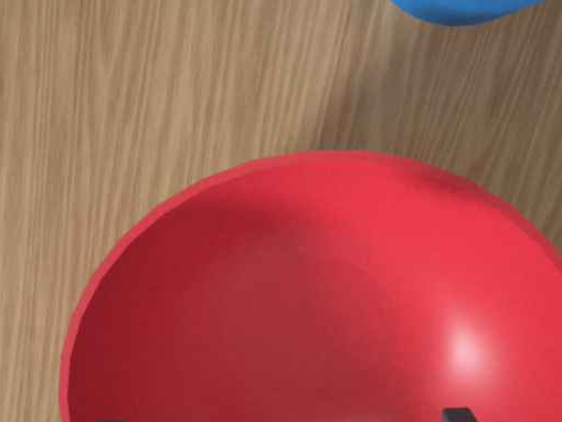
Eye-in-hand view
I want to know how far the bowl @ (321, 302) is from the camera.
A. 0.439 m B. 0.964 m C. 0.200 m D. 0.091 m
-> C
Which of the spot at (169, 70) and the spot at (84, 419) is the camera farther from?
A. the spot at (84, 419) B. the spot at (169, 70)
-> B
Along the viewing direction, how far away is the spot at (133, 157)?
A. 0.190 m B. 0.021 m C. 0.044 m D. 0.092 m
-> A
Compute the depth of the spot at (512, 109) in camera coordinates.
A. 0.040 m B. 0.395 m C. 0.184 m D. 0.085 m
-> C
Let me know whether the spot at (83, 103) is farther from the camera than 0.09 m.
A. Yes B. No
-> A
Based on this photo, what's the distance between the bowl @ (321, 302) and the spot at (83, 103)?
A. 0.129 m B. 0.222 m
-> A
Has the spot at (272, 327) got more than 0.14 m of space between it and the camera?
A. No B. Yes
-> B
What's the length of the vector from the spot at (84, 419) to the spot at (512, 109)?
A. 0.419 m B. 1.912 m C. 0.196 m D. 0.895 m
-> C
